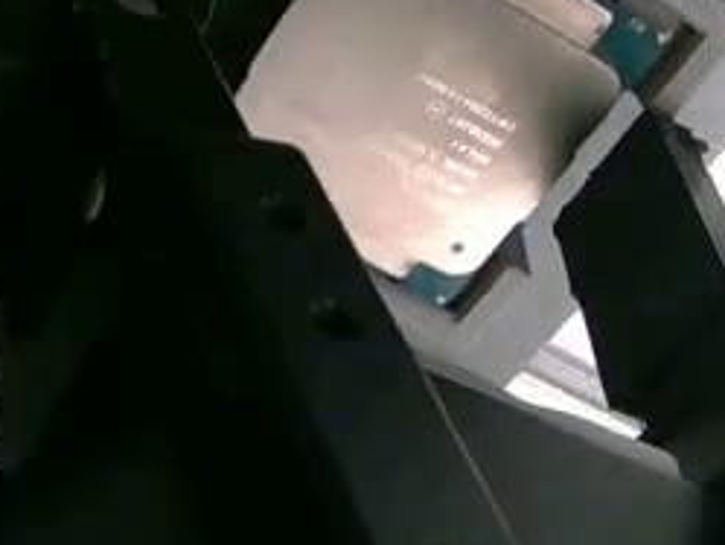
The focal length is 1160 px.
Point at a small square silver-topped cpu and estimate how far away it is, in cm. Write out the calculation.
Position in the image: (441, 100)
Opposite edges: (300, 0), (551, 184)
Apparent span = sqrt((551 - 300)**2 + (184 - 0)**2) = 311 px
True span ~ 4.2 cm
Distance from the camera = focal length * true span / apparent span = 1160 * 4.2 / 311 = 15.7 cm
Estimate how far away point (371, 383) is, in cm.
7.3
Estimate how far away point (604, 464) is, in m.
0.088
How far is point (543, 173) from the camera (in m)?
0.154
